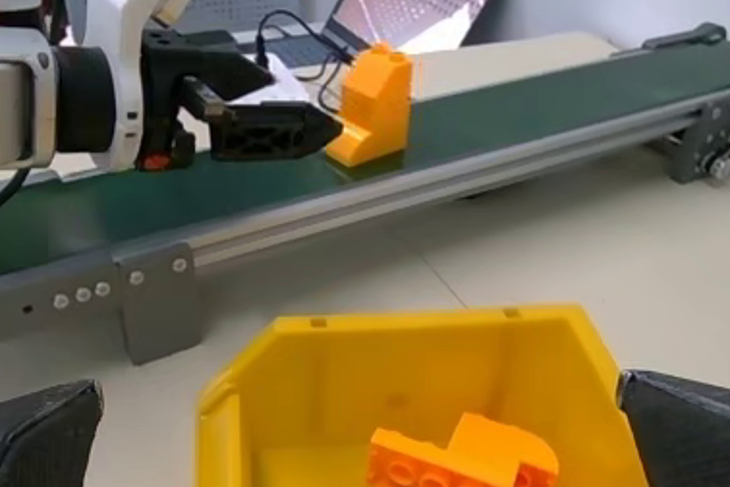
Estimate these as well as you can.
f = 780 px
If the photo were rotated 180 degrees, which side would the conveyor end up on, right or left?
Right.
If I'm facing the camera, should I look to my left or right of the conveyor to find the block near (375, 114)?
Left.
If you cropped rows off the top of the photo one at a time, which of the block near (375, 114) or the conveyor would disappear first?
The block.
